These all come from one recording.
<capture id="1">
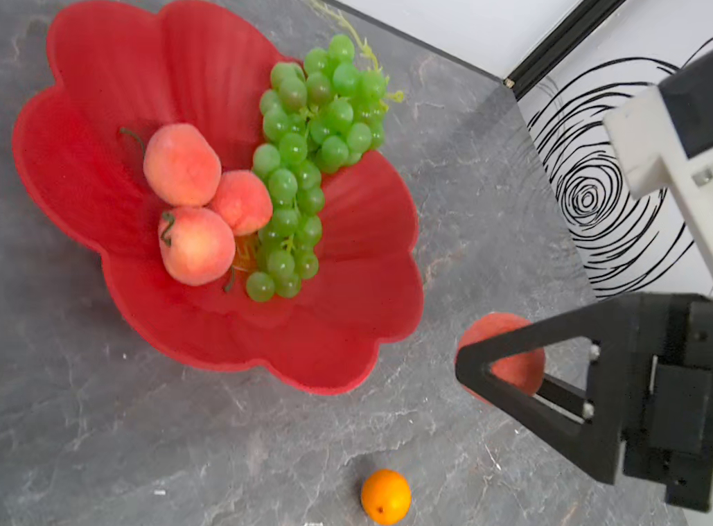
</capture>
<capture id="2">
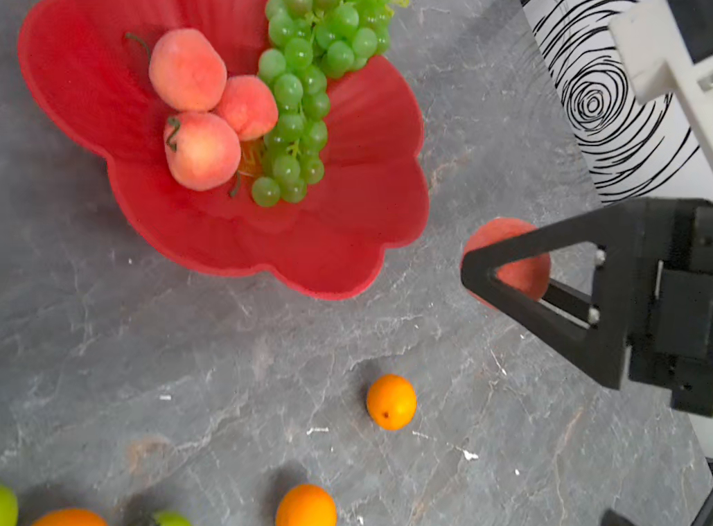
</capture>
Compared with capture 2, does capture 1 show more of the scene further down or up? up
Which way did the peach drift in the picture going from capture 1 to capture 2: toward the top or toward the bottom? toward the top
